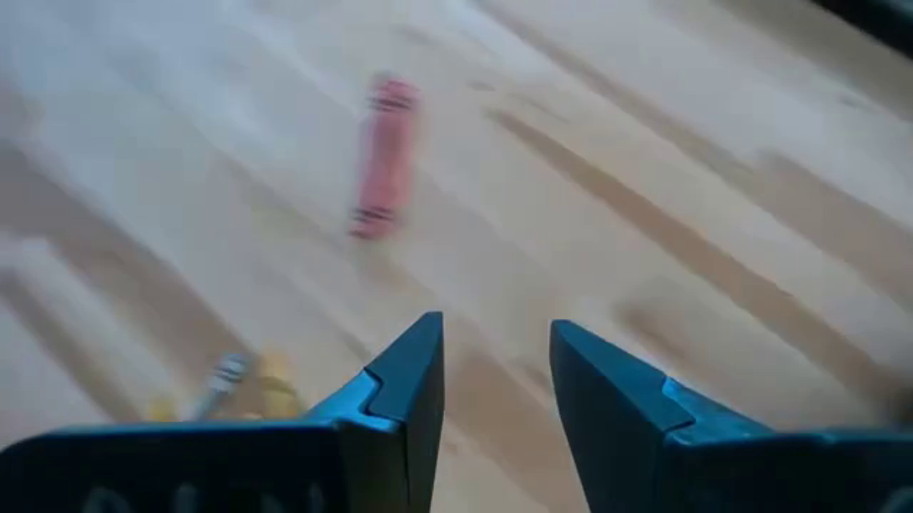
Relative to the gripper's current aim, how far over and up or down is the red crayon @ (385, 173), in cm?
Answer:
Left: 5.4 centimetres; up: 1.0 centimetres.
How far must you still advance to be level with the red crayon @ (385, 173), in cm?
Answer:
Approx. 15.5 centimetres.
